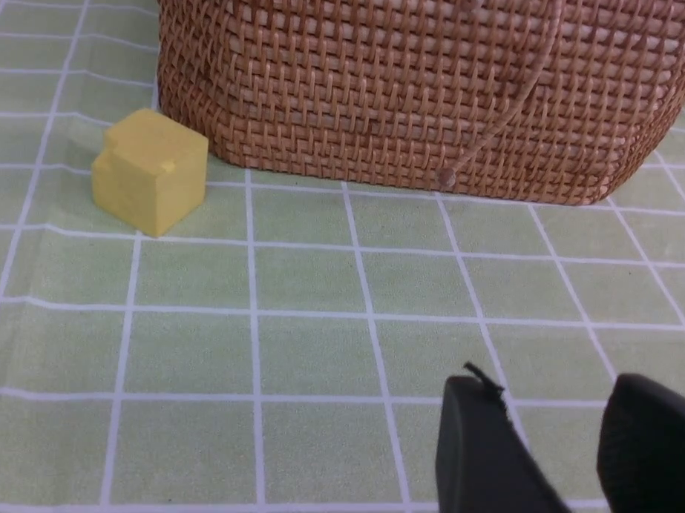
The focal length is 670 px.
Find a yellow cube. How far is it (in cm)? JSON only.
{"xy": [151, 161], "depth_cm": 26.6}
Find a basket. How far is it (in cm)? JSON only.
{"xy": [480, 87], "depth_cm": 29.4}
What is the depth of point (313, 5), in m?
0.27
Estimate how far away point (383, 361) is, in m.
0.26
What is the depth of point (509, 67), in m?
0.29
